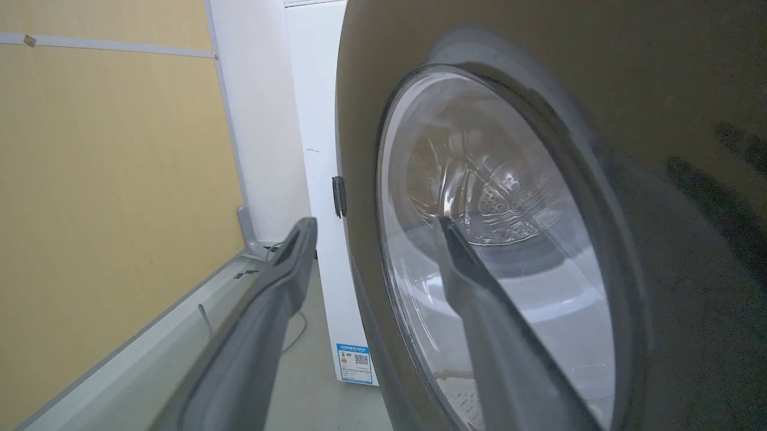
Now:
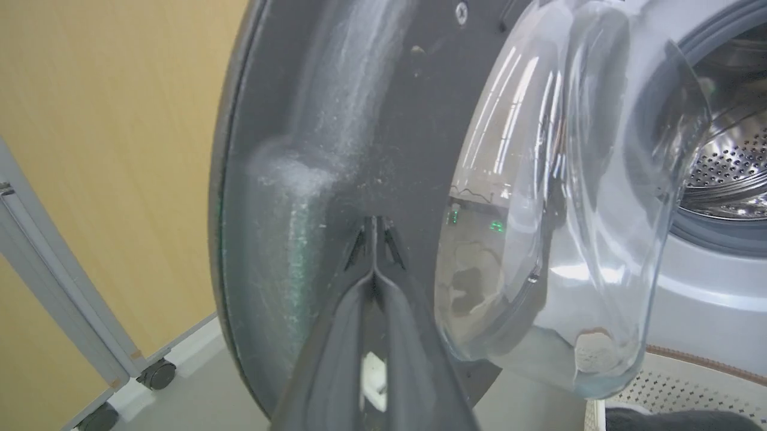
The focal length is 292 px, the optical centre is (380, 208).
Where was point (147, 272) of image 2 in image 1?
out of view
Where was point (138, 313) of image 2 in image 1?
out of view
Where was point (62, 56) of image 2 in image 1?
out of view
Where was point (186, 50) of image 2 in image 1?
out of view
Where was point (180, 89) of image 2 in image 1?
out of view
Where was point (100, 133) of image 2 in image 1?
out of view
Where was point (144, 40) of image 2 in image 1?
out of view
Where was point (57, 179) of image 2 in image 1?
out of view
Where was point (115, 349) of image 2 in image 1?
out of view
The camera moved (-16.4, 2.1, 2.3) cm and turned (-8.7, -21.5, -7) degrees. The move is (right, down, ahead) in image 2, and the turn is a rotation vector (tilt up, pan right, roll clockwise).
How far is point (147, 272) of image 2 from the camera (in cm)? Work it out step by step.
Same point in image 1: out of view, so can't triangulate
Estimated depth ~ 49.8 cm
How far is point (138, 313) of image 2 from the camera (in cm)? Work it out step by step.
Same point in image 1: out of view, so can't triangulate
Estimated depth ~ 50.9 cm
